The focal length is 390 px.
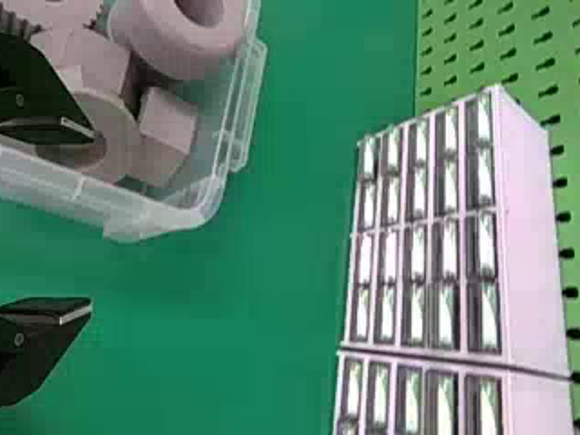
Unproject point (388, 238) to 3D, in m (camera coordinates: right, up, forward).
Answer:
(0.136, -0.029, 0.555)

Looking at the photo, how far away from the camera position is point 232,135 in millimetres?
337

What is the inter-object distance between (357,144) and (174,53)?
0.413 meters

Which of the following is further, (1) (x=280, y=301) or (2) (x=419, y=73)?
(2) (x=419, y=73)

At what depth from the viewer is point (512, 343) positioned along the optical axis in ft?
1.336

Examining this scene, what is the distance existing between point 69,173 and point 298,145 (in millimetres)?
382

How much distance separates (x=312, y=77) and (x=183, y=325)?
43.0cm

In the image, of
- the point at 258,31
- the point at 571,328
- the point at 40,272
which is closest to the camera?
the point at 40,272

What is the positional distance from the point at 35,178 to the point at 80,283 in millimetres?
161

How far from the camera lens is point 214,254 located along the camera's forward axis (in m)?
0.459

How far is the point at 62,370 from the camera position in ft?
1.100

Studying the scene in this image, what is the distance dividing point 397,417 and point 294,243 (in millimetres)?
243

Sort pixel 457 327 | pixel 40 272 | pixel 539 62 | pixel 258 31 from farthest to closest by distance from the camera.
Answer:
pixel 539 62 > pixel 258 31 > pixel 457 327 > pixel 40 272

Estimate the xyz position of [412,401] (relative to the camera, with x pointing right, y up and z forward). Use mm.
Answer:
(137, -207, 447)

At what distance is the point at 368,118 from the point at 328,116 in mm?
100

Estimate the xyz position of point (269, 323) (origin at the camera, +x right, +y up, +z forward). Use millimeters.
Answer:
(-27, -134, 492)

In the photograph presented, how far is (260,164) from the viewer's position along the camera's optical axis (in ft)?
1.736

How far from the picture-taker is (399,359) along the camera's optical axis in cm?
47.9

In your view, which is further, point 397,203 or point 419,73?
point 419,73

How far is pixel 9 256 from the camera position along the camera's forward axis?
0.324 m

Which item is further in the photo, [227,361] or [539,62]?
[539,62]

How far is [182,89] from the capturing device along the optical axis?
15.78 inches

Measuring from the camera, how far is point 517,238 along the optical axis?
0.463 metres
